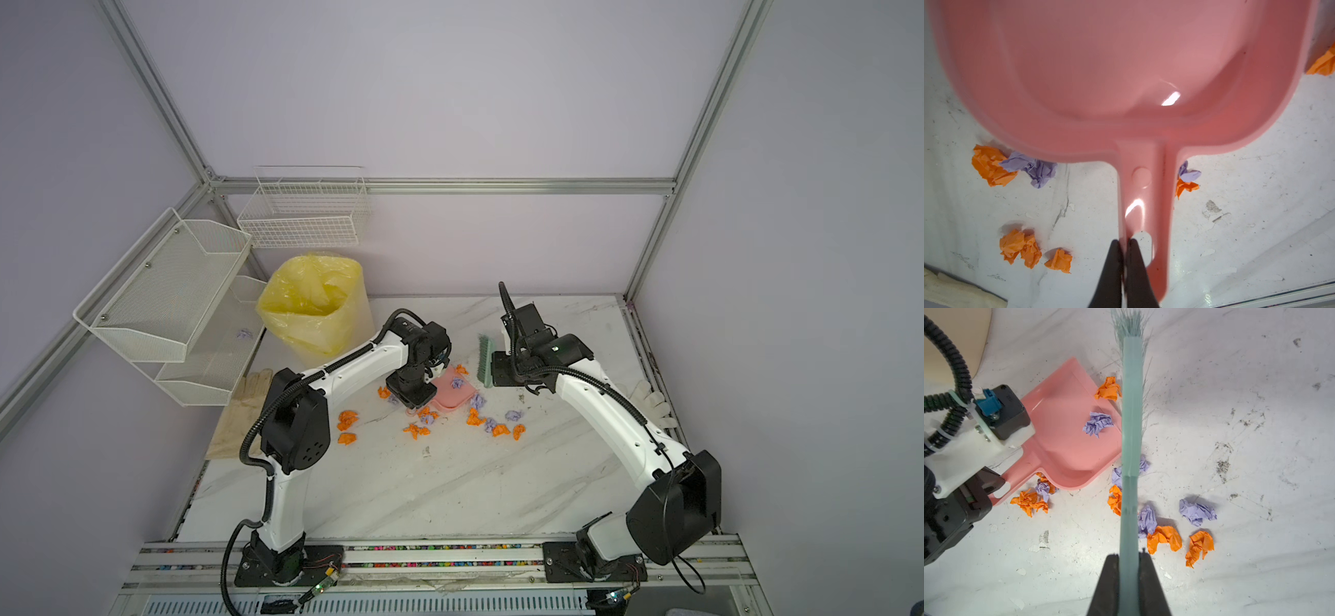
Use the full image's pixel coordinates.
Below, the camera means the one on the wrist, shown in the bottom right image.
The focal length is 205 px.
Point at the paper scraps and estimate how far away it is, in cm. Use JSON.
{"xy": [1197, 512], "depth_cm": 25.3}
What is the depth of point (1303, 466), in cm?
24.2
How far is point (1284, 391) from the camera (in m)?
0.252
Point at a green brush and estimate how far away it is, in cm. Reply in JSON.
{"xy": [1132, 412], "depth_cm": 9.5}
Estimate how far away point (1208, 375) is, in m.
0.276
